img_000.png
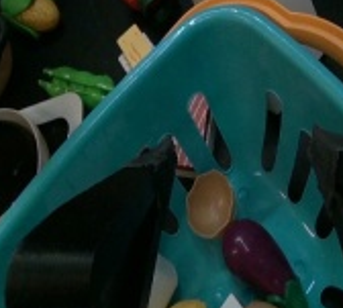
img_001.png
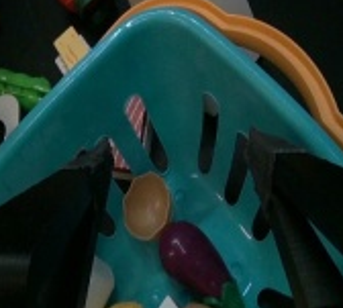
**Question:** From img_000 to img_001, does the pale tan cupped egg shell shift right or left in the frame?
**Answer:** left

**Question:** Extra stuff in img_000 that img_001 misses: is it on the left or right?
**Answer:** left

